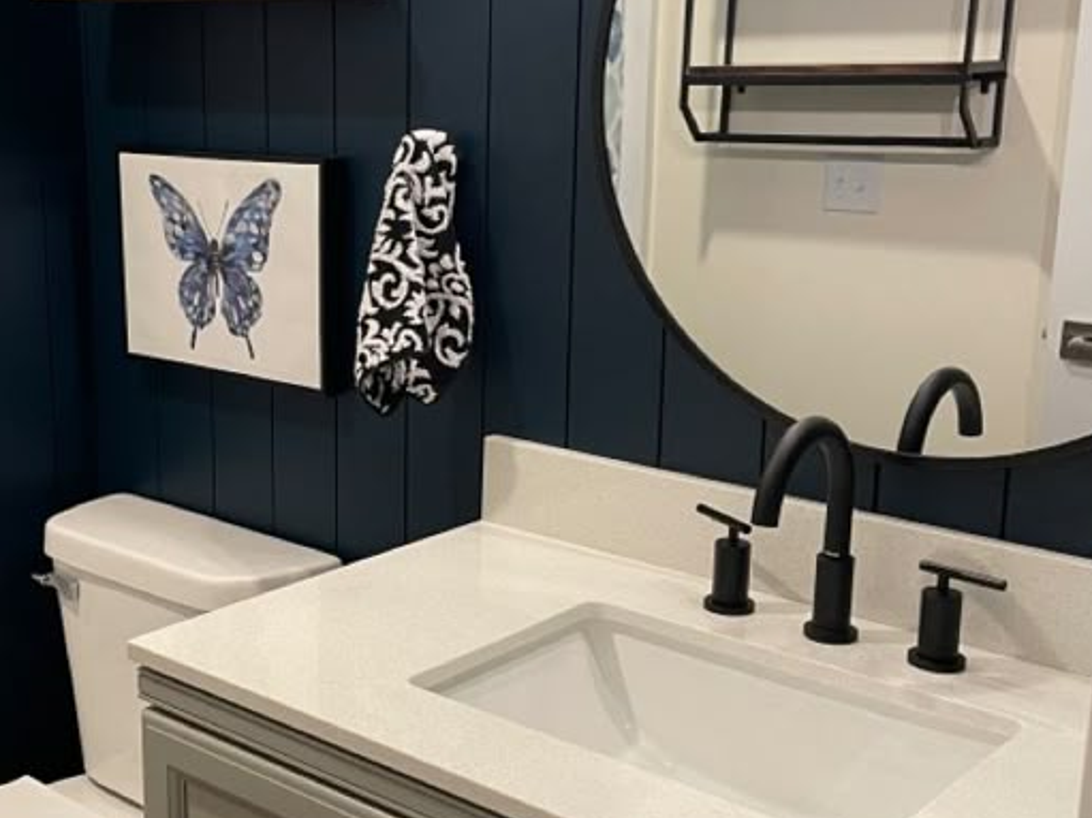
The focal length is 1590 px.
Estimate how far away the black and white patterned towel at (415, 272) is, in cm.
189.5
